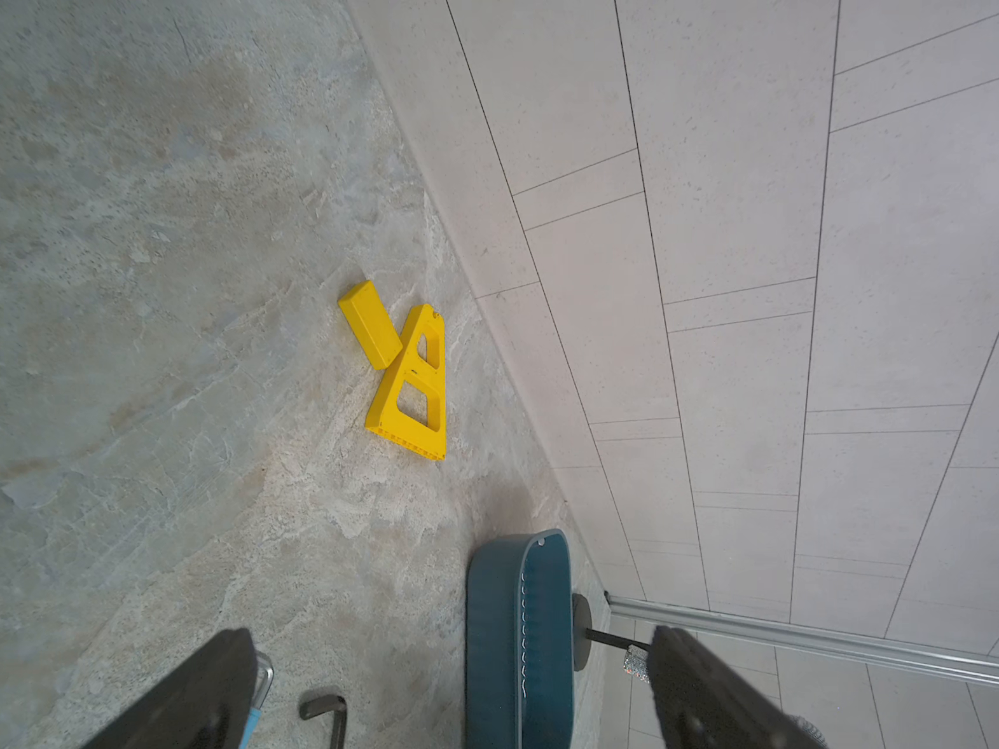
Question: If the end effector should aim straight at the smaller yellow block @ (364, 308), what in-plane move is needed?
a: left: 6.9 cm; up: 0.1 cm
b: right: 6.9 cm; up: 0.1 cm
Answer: a: left: 6.9 cm; up: 0.1 cm

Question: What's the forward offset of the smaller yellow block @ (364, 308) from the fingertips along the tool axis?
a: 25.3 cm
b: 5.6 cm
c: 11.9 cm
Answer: a: 25.3 cm

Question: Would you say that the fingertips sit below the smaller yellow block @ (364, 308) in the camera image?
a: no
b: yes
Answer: b: yes

